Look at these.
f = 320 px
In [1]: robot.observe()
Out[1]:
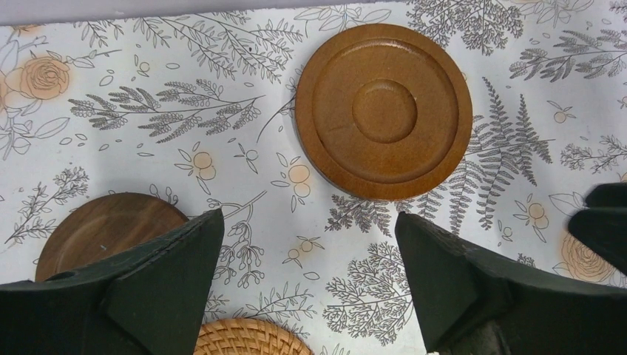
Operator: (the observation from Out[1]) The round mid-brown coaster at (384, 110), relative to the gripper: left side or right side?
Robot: right
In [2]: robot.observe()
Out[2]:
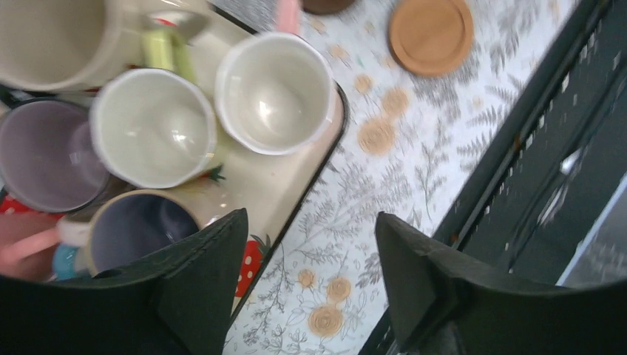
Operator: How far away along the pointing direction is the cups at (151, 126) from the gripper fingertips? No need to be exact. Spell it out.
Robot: twelve centimetres
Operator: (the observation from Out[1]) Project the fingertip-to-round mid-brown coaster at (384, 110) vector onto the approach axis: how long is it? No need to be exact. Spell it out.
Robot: eight centimetres
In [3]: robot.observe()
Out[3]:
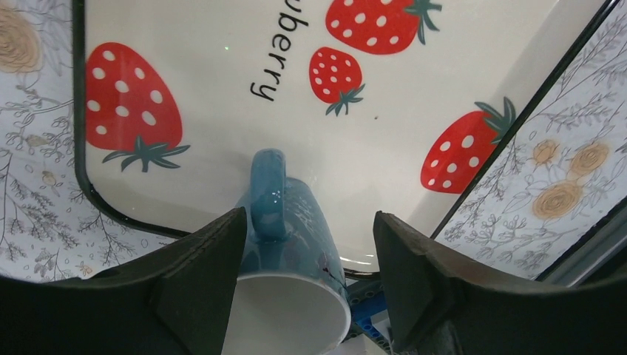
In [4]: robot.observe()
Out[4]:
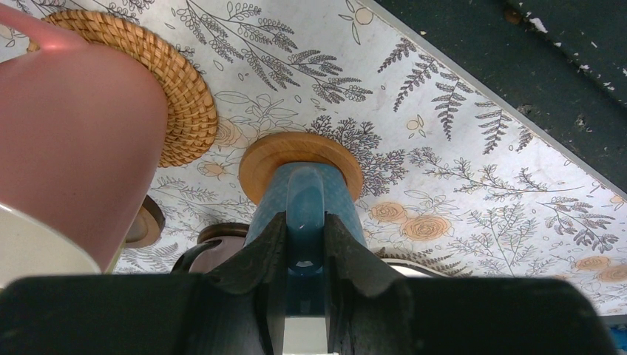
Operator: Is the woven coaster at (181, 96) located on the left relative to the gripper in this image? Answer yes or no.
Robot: yes
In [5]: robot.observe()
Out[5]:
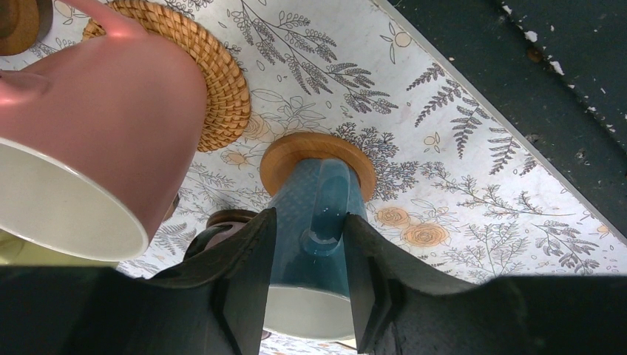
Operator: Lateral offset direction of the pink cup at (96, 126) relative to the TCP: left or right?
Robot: left
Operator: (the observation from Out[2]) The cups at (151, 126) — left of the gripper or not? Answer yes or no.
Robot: yes
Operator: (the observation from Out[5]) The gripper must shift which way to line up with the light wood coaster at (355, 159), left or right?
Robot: right
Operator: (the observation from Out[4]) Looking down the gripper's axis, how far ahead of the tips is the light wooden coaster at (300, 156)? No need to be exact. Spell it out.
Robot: seven centimetres
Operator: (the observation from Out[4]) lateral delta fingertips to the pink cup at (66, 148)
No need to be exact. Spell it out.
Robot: left nine centimetres
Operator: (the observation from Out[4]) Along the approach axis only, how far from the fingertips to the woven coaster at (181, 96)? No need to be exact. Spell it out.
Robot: seven centimetres
